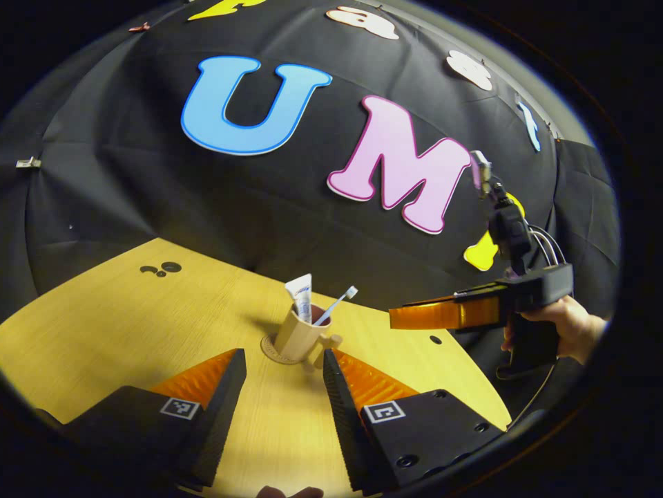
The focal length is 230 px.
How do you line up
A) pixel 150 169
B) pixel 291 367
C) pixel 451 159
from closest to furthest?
pixel 291 367 < pixel 150 169 < pixel 451 159

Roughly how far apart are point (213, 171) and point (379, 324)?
64.6 centimetres

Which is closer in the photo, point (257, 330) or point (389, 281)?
point (257, 330)

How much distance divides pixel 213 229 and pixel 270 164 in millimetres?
249

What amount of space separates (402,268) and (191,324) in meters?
0.55

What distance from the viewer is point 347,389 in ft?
0.31

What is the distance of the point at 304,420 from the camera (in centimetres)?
23.0

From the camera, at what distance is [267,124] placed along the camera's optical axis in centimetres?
39.2

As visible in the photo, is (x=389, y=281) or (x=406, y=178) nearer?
(x=406, y=178)

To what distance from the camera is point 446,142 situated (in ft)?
1.53

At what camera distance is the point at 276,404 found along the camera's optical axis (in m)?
0.24

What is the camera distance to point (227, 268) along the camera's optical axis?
56.7cm

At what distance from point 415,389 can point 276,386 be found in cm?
31.7

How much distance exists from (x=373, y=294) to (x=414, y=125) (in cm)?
55.5

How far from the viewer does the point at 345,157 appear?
1.493 ft

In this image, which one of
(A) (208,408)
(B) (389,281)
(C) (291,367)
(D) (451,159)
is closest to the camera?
(A) (208,408)

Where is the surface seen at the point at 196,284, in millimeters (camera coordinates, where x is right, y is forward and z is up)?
(-302, 425, -92)

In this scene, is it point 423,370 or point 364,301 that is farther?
point 364,301

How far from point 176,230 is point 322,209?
41.2 centimetres

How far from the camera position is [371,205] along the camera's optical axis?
51.6cm

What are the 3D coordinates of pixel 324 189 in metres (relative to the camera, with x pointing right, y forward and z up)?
(-0.012, 0.487, 0.152)

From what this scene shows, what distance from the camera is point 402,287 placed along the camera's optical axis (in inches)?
25.94

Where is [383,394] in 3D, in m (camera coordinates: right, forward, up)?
(0.031, 0.089, -0.083)
